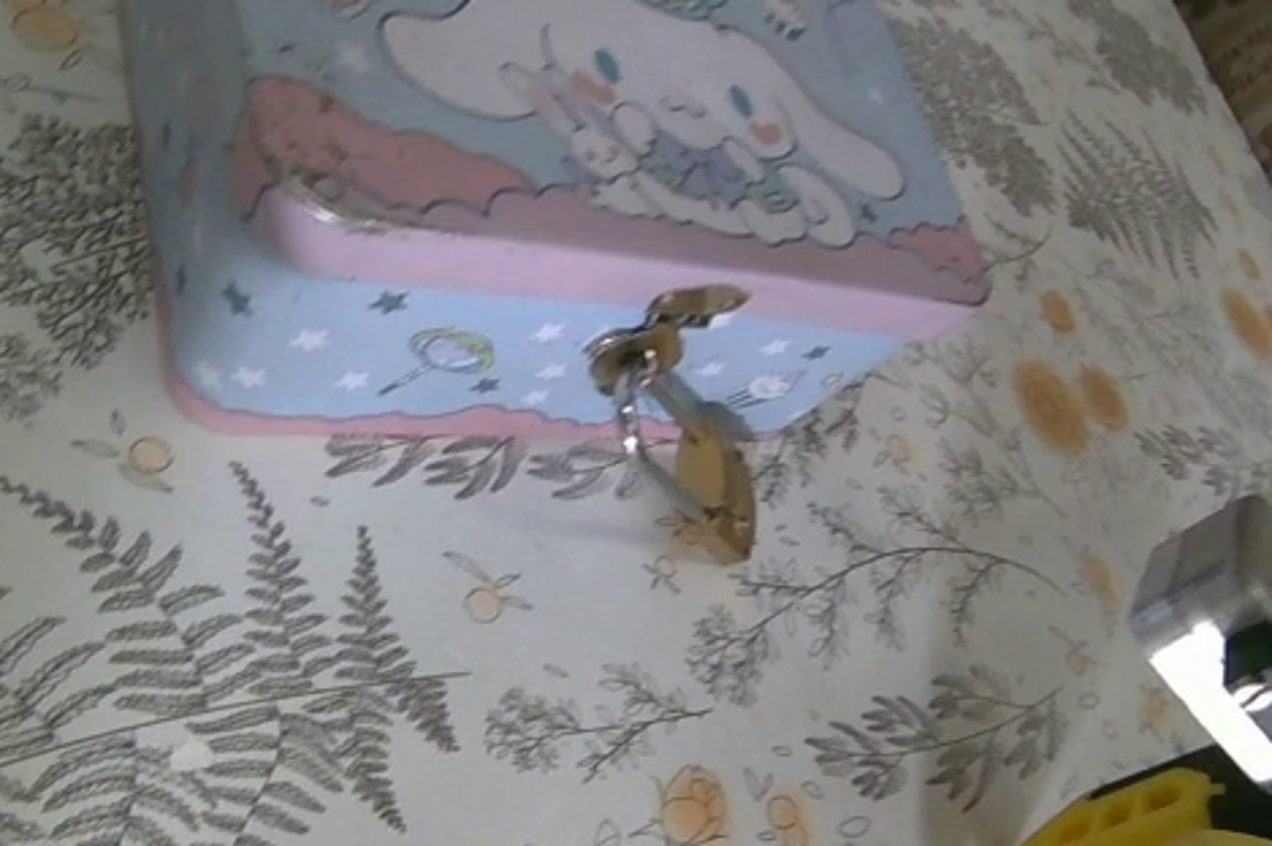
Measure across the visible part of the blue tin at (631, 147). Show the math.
Actual span ~ 18.1 cm
Edges: (142, 147), (937, 147)
Span in the image = 937 - 142 = 795 px
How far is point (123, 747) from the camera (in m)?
0.179
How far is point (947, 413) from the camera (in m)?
0.352
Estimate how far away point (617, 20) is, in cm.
20.9
